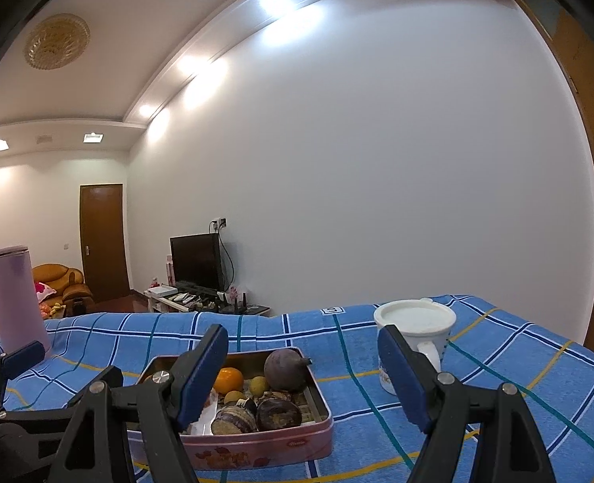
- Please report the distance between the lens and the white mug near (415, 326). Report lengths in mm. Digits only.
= 219
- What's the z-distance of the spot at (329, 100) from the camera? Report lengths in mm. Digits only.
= 1282
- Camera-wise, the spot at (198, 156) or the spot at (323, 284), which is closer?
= spot at (323, 284)
